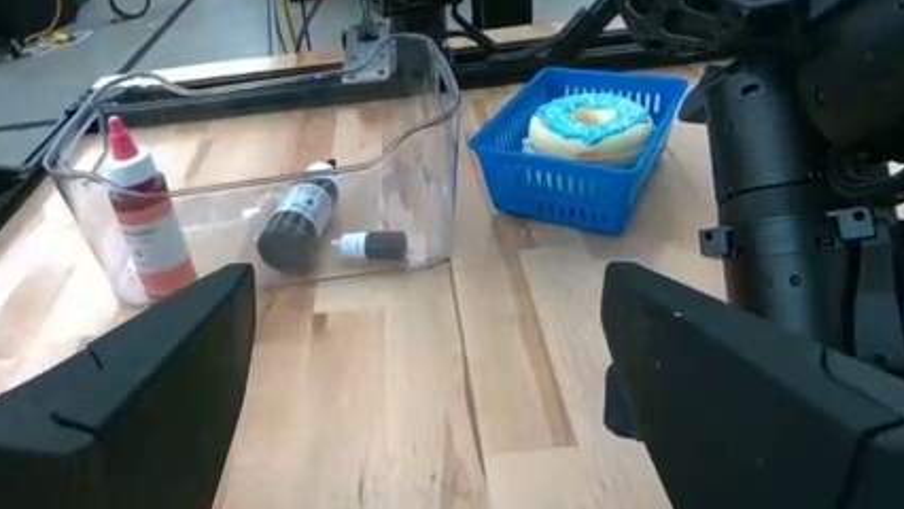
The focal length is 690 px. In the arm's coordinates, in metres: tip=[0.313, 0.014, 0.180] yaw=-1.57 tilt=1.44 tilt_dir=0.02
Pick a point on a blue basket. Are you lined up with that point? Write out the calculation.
Blue basket: pixel (565, 191)
Going straight down, the gripper lands: below the image
Offset right in the image ≈ 0.094 m
Offset up in the image ≈ 0.299 m
Image right, in the arm's axes = (cos(yaw), sin(yaw)) = (cos(-1.57), sin(-1.57)) = (0.001, -1.000)
Image up, in the arm's axes = (-sin(yaw), cos(yaw)) = (1.000, 0.001)
Move = offset right · image right + offset up · image up = 0.094 · (0.001, -1.000) + 0.299 · (1.000, 0.001) = (0.299, -0.094) m
Target = tip + move = (0.313, 0.014) + (0.299, -0.094) = (0.612, -0.080) m
Length of the move = √(0.299² + (-0.094)²) = 0.313 m
Lined up (within 0.02 m)? 0.313 ≥ 0.02, so no
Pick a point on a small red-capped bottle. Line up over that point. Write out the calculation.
Small red-capped bottle: pixel (145, 215)
Going straight down, the gripper lands: below the image
Offset right in the image ≈ -0.164 m
Offset up in the image ≈ 0.263 m
Image right, in the arm's axes = (cos(yaw), sin(yaw)) = (cos(-1.57), sin(-1.57)) = (0.001, -1.000)
Image up, in the arm's axes = (-sin(yaw), cos(yaw)) = (1.000, 0.001)
Move = offset right · image right + offset up · image up = -0.164 · (0.001, -1.000) + 0.263 · (1.000, 0.001) = (0.263, 0.164) m
Target = tip + move = (0.313, 0.014) + (0.263, 0.164) = (0.576, 0.178) m
Length of the move = √(0.263² + 0.164²) = 0.310 m
Lined up already (within 0.02 m)? 0.310 ≥ 0.02, so no
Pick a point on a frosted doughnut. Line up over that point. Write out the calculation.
Frosted doughnut: pixel (588, 128)
Going straight down, the gripper lands: below the image
Offset right in the image ≈ 0.115 m
Offset up in the image ≈ 0.325 m
Image right, in the arm's axes = (cos(yaw), sin(yaw)) = (cos(-1.57), sin(-1.57)) = (0.001, -1.000)
Image up, in the arm's axes = (-sin(yaw), cos(yaw)) = (1.000, 0.001)
Move = offset right · image right + offset up · image up = 0.115 · (0.001, -1.000) + 0.325 · (1.000, 0.001) = (0.325, -0.115) m
Target = tip + move = (0.313, 0.014) + (0.325, -0.115) = (0.638, -0.101) m
Length of the move = √(0.325² + (-0.115)²) = 0.345 m
Lined up already (within 0.02 m)? 0.345 ≥ 0.02, so no
